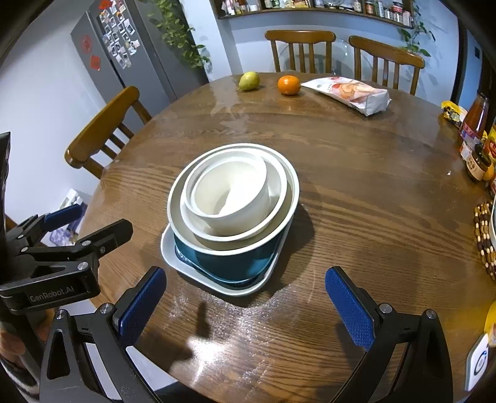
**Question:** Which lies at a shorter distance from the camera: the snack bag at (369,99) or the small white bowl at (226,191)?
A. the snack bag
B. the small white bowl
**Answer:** B.

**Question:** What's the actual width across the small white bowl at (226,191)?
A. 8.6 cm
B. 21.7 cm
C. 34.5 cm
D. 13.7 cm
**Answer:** A.

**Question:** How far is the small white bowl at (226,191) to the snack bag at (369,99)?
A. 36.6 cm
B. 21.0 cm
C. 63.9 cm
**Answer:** A.

